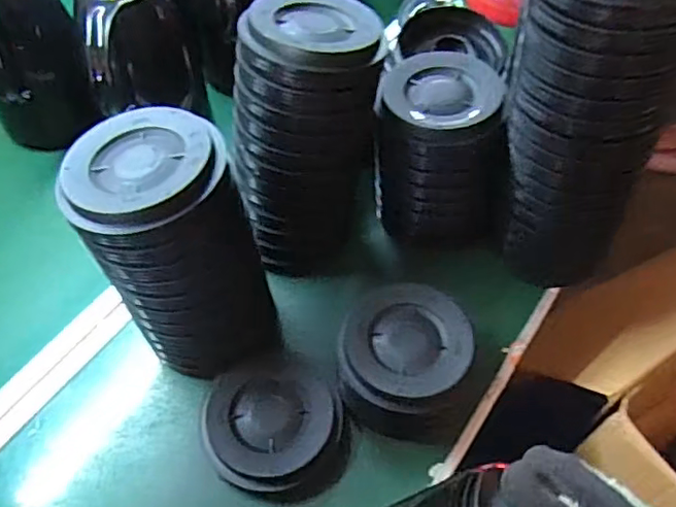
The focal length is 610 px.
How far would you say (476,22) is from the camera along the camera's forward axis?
0.702 m

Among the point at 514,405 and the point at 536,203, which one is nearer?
the point at 536,203

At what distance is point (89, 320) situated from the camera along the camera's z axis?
1.987ft

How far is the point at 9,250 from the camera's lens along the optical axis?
0.698m

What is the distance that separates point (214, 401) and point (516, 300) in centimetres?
32.5

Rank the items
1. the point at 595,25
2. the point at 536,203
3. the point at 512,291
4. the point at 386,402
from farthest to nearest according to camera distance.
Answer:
the point at 512,291, the point at 536,203, the point at 386,402, the point at 595,25

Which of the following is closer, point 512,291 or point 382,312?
point 382,312

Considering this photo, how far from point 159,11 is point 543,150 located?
415mm

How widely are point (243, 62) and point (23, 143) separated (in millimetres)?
380

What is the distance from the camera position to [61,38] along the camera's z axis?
708 millimetres

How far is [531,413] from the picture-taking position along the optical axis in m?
0.955

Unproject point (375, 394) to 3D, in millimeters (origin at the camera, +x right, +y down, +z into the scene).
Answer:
(31, 117, 508)

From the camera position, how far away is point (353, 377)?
20.24 inches

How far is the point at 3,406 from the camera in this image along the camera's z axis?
0.558 metres

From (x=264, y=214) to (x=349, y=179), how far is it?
0.301 ft

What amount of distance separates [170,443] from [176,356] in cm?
7.9

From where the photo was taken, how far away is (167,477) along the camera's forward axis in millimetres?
529

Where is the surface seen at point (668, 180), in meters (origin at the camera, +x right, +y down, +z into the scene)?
(0.836, -0.184, 1.548)

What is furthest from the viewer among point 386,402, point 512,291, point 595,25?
point 512,291

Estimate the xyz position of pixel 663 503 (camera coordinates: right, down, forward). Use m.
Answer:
(0.284, 0.218, 0.535)

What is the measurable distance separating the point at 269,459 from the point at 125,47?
433 mm

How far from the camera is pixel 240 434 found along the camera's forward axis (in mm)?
519

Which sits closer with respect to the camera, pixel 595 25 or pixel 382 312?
pixel 595 25
